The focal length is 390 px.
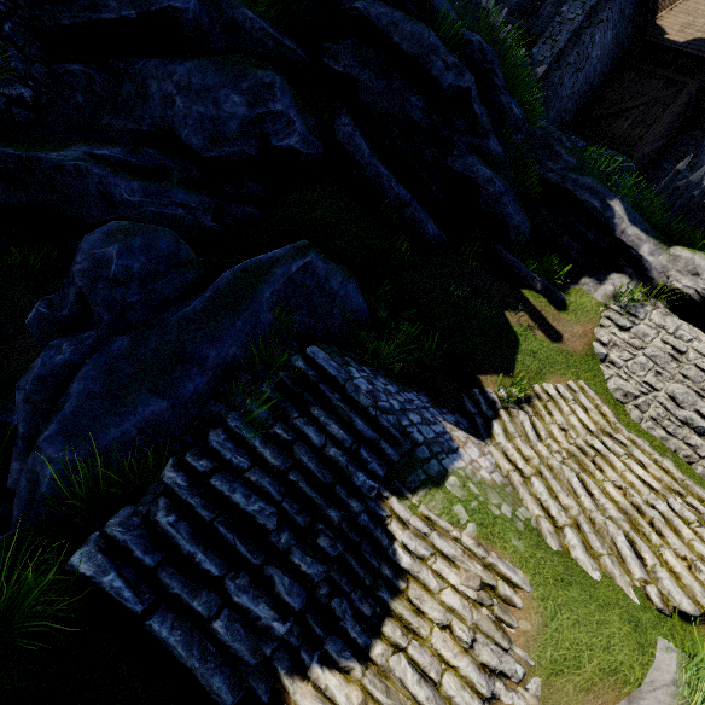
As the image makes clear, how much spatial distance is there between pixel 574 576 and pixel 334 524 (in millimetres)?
3293

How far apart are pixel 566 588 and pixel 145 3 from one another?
1155cm

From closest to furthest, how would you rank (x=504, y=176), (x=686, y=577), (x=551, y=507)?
(x=686, y=577) → (x=551, y=507) → (x=504, y=176)

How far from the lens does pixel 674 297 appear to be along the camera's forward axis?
9780 millimetres

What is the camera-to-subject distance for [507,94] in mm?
9407

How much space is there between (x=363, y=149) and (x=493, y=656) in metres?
9.45

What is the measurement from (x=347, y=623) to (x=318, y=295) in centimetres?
490

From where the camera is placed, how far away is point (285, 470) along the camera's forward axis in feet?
16.8

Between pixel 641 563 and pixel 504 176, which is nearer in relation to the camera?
pixel 641 563

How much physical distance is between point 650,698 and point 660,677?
270mm

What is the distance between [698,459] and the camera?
9.25 m

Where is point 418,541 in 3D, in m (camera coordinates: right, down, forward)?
(0.90, 2.58, 5.20)

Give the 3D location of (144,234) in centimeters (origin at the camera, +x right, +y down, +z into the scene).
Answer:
(-291, -164, 548)

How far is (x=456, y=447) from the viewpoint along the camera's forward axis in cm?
674

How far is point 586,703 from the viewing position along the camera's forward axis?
415 centimetres

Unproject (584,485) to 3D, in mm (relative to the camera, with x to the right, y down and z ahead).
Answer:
(4312, 2482, 7052)

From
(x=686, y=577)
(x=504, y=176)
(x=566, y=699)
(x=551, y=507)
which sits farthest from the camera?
(x=504, y=176)

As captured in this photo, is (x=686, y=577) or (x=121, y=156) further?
(x=121, y=156)

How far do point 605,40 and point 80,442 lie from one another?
20.2 metres

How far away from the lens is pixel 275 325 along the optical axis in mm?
6397

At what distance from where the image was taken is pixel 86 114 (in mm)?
7977

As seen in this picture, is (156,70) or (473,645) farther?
(156,70)

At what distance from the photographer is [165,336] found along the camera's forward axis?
17.5ft
